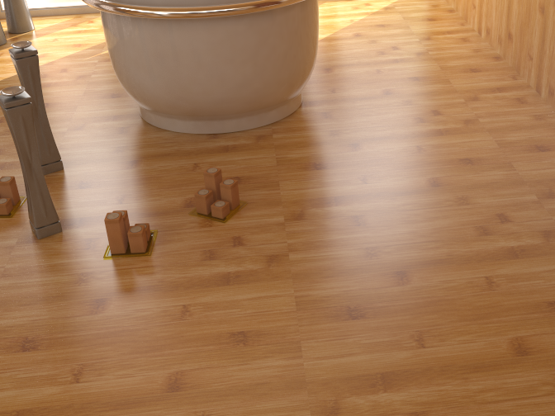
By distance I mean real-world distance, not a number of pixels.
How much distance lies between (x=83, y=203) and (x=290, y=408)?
1182mm

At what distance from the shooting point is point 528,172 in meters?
2.51

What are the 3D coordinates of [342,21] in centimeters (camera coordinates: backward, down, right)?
(-415, -107, 37)

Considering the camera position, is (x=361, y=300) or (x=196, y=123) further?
(x=196, y=123)

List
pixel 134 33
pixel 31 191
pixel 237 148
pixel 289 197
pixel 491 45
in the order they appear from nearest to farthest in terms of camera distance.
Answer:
pixel 31 191 → pixel 289 197 → pixel 134 33 → pixel 237 148 → pixel 491 45

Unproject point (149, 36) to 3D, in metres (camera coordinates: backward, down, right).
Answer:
(-2.60, -0.61, -0.45)

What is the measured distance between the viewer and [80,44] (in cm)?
400

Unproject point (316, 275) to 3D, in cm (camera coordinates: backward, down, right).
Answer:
(-208, 19, 11)

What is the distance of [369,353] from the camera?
179 cm

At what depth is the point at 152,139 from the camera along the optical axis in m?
2.91

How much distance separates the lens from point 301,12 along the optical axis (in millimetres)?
2693

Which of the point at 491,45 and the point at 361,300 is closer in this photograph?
the point at 361,300

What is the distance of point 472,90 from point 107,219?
177 cm

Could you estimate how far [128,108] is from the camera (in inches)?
126

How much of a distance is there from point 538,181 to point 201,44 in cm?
127

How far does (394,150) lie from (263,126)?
57cm

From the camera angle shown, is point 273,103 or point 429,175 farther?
point 273,103

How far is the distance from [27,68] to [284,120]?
39.7 inches

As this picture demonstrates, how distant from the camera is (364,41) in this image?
3814 millimetres

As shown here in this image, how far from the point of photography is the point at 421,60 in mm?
3525

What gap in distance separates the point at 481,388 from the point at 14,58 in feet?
5.95

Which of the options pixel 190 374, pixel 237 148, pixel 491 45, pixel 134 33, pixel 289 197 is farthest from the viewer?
pixel 491 45

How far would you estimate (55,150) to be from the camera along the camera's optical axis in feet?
8.82
